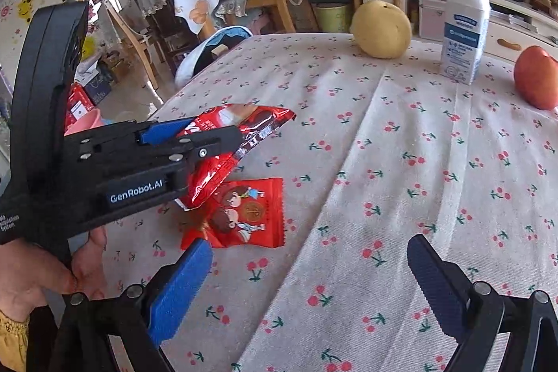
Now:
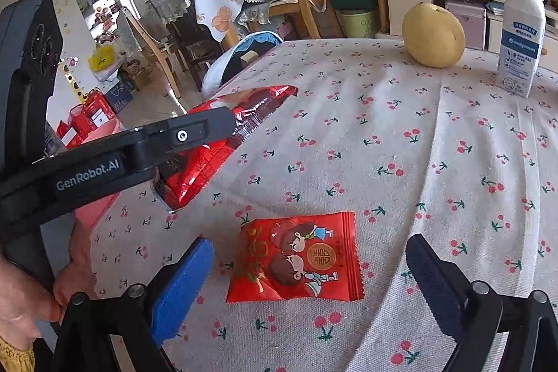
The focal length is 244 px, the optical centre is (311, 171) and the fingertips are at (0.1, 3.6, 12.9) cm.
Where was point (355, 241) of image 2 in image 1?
[282, 201]
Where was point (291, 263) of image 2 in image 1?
[228, 215]
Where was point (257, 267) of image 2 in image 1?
[203, 219]
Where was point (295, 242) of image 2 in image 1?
[233, 199]
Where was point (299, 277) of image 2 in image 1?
[233, 226]
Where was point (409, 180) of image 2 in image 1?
[334, 153]
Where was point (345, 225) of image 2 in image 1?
[275, 188]
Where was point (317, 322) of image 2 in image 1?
[249, 266]
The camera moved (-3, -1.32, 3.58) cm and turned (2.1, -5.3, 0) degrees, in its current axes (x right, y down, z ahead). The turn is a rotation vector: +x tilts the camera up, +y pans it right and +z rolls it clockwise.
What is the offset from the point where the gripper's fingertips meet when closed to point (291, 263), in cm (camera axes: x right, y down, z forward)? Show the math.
Match in image 1: (228, 215)
Lens distortion: small
Corrected for the turn = (228, 215) rotated by (-2.1, 5.3, 0) degrees = (252, 223)
Disparity in y = 223 - 263 = -40 px
Pixels from centre = 223 - 171 = 52 px
Depth = (focal length × move down - pixels from centre × move ahead) / disparity = (244 × (-1.32) - 52 × 3.58) / (-40) = (-322.08 - 186.16) / (-40) = -508.24 / (-40) = 12.7 cm
Right of the camera ≈ -1.1 cm
Down from the camera ≈ 5.1 cm
Offset = (right, down, depth) - fingertips = (-1.1, 5.1, 12.7) - (0.1, 3.6, 12.9) = (-1.2, 1.5, -0.2) cm
Between the fingers? maybe
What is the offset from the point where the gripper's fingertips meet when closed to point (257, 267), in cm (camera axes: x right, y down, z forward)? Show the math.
Match in image 1: (203, 219)
Lens distortion: small
Corrected for the turn = (203, 219) rotated by (-2.1, 5.3, 0) degrees = (228, 226)
Disparity in y = 226 - 267 = -41 px
Pixels from centre = 226 - 171 = 55 px
Depth = (focal length × move down - pixels from centre × move ahead) / disparity = (244 × (-1.32) - 55 × 3.58) / (-41) = (-322.08 - 196.9) / (-41) = -518.98 / (-41) = 12.7 cm
Right of the camera ≈ -3.0 cm
Down from the camera ≈ 5.4 cm
Offset = (right, down, depth) - fingertips = (-3.0, 5.4, 12.7) - (0.1, 3.6, 12.9) = (-3.1, 1.8, -0.2) cm
Between the fingers? maybe
